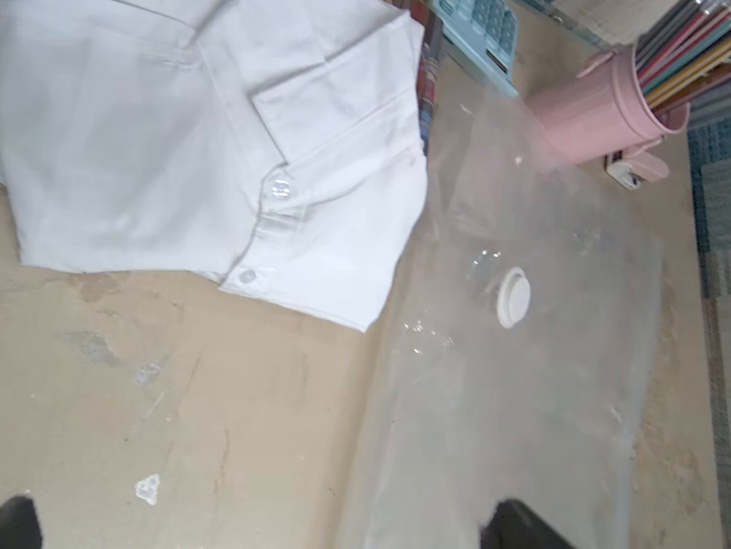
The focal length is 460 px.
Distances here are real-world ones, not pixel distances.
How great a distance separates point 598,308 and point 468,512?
0.285m

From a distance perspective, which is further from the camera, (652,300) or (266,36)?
(652,300)

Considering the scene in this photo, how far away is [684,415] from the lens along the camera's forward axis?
67.0 cm

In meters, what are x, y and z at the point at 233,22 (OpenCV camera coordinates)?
(-0.082, -0.145, 0.269)

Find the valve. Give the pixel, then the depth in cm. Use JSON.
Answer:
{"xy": [512, 295], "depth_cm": 51.1}

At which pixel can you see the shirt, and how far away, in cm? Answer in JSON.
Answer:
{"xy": [189, 147], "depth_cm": 26.9}

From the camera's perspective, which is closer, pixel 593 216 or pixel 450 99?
pixel 450 99

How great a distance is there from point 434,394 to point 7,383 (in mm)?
332

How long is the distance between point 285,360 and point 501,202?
11.63 inches

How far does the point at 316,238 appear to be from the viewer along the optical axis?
313mm

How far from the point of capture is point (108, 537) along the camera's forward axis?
0.865ft

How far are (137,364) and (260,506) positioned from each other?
0.130 metres

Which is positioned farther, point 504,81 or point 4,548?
point 504,81

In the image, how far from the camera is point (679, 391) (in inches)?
26.36

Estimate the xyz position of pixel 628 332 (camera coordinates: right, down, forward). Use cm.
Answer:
(30.4, 6.4, 62.4)

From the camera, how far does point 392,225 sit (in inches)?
13.43

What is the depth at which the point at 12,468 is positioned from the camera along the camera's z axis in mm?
237

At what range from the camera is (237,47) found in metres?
0.272

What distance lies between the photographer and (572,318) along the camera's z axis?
56.4 centimetres
